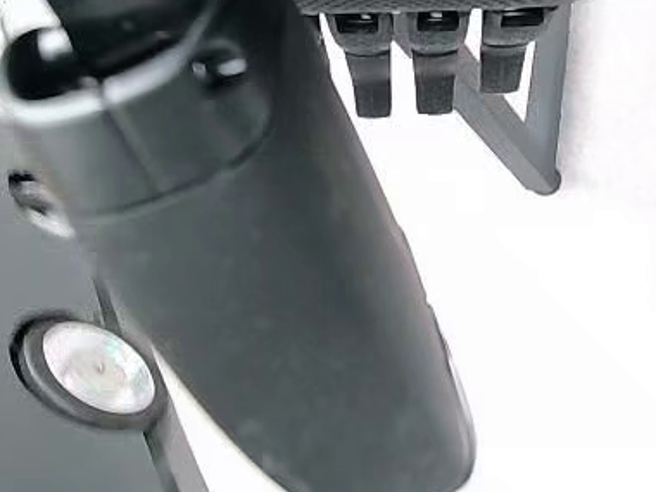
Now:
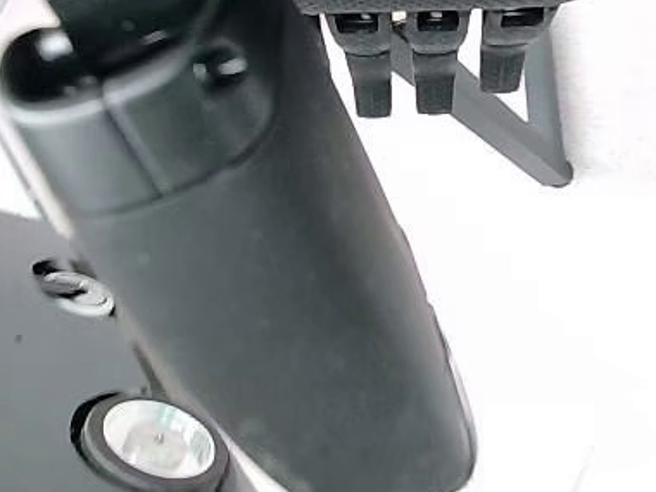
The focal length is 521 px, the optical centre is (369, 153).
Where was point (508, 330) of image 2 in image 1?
[463, 327]
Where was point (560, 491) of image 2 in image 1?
out of view
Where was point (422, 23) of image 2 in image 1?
on the gripper
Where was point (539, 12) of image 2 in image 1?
on the gripper
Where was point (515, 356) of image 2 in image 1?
[464, 354]
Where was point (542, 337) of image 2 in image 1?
[495, 341]
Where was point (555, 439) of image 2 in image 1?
[485, 443]
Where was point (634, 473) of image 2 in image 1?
out of view
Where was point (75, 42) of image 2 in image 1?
on the gripper
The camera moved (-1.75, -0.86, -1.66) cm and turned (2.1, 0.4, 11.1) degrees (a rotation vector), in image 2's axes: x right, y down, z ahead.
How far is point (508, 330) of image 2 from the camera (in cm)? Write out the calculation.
Same point in image 1: (463, 327)
Lens distortion: small
Without the rotation = (463, 327) rotated by (-2.1, -0.4, -11.1) degrees = (494, 327)
Disparity in x = 494 - 508 = -14 px
Pixels from centre = 494 - 369 = 125 px
Depth = (focal length × move right - pixels from centre × move ahead) / disparity = (521 × (-1.75) - 125 × (-1.66)) / (-14) = (-911.75 - (-207.5)) / (-14) = -704.25 / (-14) = 50.3 cm
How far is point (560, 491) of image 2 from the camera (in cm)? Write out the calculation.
Same point in image 1: out of view, so can't triangulate
Depth ≈ 43.3 cm
